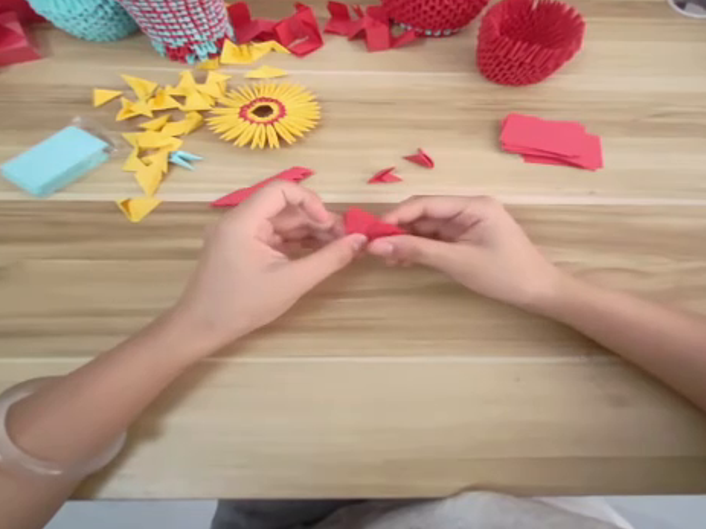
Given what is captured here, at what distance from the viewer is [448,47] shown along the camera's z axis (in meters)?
0.40

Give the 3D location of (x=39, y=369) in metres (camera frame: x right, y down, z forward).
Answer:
(-0.195, 0.082, 0.337)

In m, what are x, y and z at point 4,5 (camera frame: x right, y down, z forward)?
(-0.308, -0.303, 0.395)

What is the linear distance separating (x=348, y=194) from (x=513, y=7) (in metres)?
0.24

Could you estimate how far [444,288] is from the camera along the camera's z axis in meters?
0.33

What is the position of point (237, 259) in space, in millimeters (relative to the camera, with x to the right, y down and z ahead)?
(-56, -5, 246)

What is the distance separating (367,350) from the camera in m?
0.31

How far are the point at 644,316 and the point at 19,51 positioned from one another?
550 millimetres

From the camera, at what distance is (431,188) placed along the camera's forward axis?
35.5 centimetres

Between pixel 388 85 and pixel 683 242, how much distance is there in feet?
0.94

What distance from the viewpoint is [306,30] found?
38.5cm

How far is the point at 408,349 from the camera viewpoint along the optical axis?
0.31 m

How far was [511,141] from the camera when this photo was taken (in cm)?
35.5

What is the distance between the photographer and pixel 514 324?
1.041 ft

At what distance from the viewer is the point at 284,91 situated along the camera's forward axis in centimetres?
36.7

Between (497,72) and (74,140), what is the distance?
0.34 meters

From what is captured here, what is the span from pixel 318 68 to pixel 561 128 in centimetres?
22.1

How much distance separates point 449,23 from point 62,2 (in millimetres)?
321
